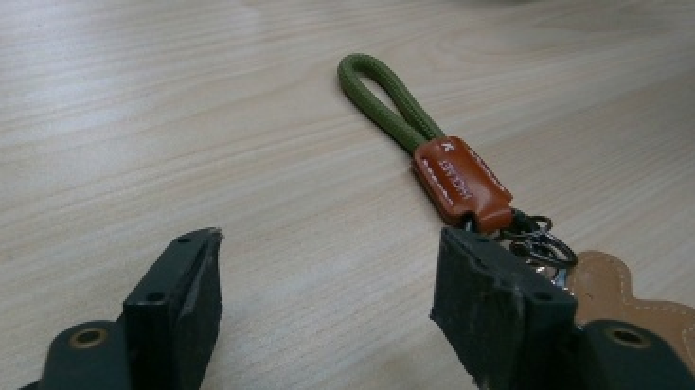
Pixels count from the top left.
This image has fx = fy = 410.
What's the depth to the tan leather tag at (466, 192)?
(A) 75 millimeters (B) 143 millimeters
-> B
Along whichever side is longest, how long is the tan leather tag at (466, 192)?
(A) 87 millimeters (B) 183 millimeters (C) 385 millimeters (D) 41 millimeters
-> D
